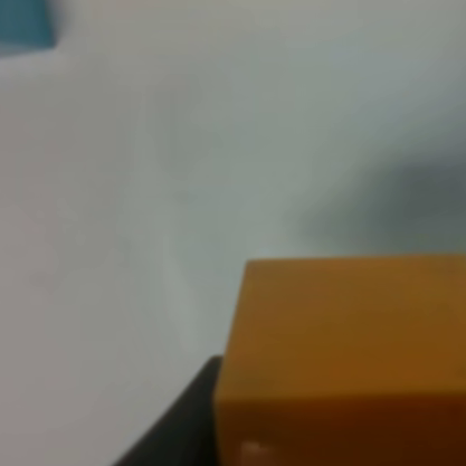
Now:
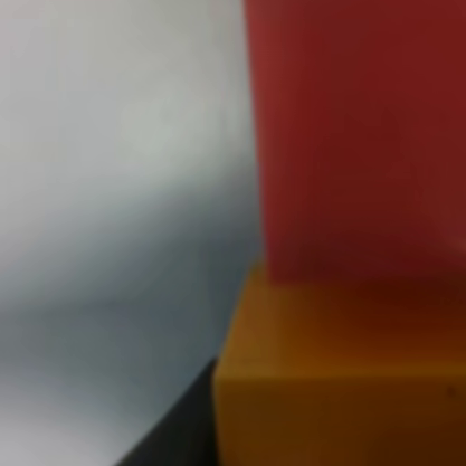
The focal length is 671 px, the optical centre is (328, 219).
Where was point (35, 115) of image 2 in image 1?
out of view
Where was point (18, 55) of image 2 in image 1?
out of view
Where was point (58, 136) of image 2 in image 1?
out of view
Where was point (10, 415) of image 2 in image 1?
out of view
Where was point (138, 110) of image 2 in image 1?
out of view
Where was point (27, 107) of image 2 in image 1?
out of view
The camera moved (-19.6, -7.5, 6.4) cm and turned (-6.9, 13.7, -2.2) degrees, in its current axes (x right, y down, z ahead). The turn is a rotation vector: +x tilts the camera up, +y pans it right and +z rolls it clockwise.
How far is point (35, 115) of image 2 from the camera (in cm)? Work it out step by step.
In image 1: out of view, so can't triangulate
Depth by eye ≈ 11.5 cm
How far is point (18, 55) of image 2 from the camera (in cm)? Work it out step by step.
In image 1: out of view, so can't triangulate
Depth by eye ≈ 11.3 cm
